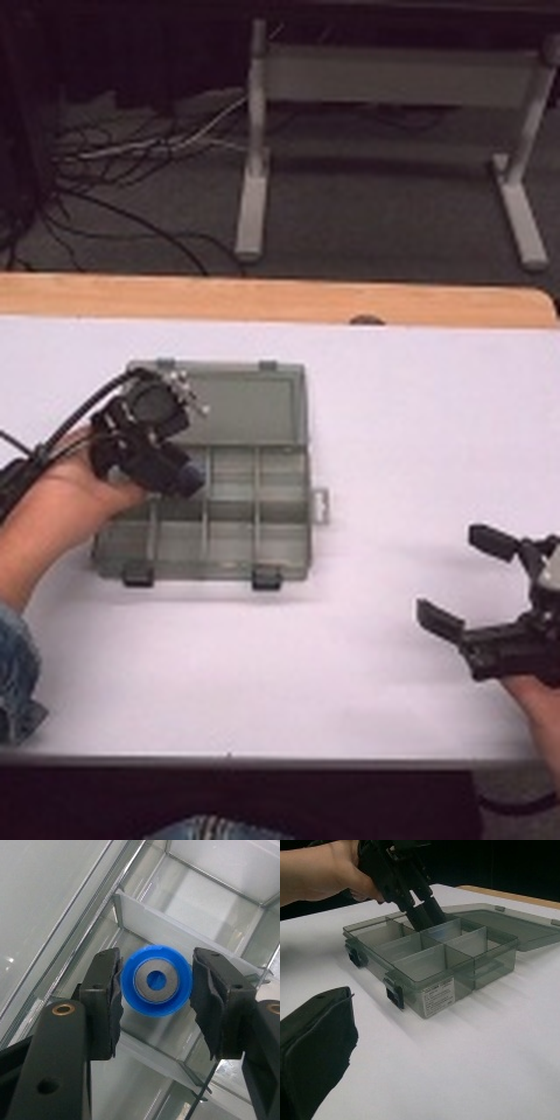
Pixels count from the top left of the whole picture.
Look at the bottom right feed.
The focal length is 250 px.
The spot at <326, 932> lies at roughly 18.1 inches from the camera.
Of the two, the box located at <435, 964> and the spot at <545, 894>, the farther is the spot at <545, 894>.
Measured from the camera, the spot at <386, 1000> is 10.4 inches away.
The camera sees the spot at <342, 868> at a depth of 12.2 inches.
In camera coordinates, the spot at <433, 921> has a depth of 13.7 inches.
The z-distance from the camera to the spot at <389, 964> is 9.5 inches.
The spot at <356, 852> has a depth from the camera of 12.2 inches.
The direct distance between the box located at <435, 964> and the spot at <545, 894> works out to 52.6 inches.
